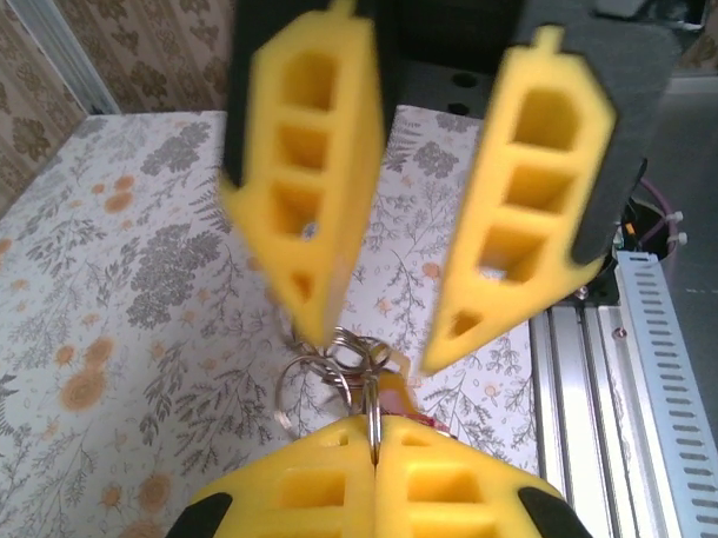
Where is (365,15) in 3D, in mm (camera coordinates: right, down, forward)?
(1, -44, 79)

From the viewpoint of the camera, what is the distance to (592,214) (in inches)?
3.07

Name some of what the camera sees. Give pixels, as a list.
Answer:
- thin silver wire keyring (338,356)

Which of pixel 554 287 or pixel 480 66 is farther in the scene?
pixel 480 66

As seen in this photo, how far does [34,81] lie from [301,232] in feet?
2.83

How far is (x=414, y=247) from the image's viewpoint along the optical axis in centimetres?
51.3

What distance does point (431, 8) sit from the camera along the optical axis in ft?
0.33

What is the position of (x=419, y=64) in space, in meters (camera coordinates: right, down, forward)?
(0.016, -0.053, 0.119)

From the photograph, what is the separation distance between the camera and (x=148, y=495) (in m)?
0.39

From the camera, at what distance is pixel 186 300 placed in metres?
0.51

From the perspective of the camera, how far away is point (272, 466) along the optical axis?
72 mm

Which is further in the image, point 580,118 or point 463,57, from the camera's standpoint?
point 463,57

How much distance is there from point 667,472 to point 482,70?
1.202 ft

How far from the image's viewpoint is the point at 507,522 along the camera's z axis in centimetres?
5.7

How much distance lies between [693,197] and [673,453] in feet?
0.99

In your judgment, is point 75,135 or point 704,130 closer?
point 704,130

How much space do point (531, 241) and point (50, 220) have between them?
2.361ft

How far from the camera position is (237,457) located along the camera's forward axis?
0.40 m
